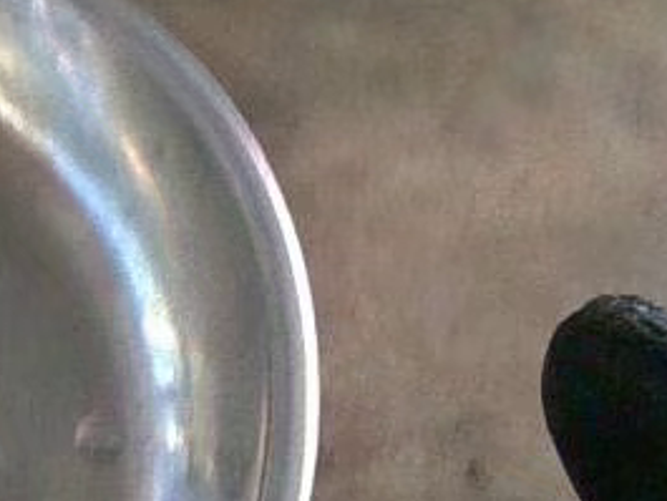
<question>Which has the lower depth value, pixel 247,106 or pixel 207,290?</question>
<answer>pixel 207,290</answer>
<question>Work out how far pixel 91,44 is from the camera's viewpoint. Report lengths in inches. A rough figure will do. Number only.</question>
<answer>6</answer>
<question>What's the camera's distance to pixel 89,461? Report lengths in inches. A rough figure will do. Number only.</question>
<answer>5</answer>
